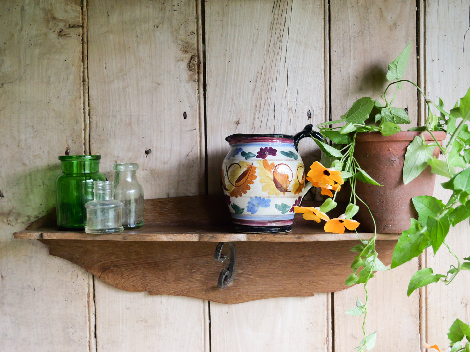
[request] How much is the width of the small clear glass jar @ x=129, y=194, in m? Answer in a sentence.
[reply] The width across the small clear glass jar @ x=129, y=194 works out to 0.046 metres.
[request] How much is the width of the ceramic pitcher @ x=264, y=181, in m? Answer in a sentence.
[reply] The width across the ceramic pitcher @ x=264, y=181 works out to 0.144 metres.
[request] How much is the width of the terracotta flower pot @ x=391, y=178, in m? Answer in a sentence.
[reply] The width across the terracotta flower pot @ x=391, y=178 works out to 0.141 metres.
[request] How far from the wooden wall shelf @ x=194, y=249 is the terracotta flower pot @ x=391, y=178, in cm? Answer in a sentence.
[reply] The 3D distance between the terracotta flower pot @ x=391, y=178 and the wooden wall shelf @ x=194, y=249 comes to 33.9 centimetres.
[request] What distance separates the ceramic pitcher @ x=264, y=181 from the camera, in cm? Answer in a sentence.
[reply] The ceramic pitcher @ x=264, y=181 is at a depth of 64.9 centimetres.
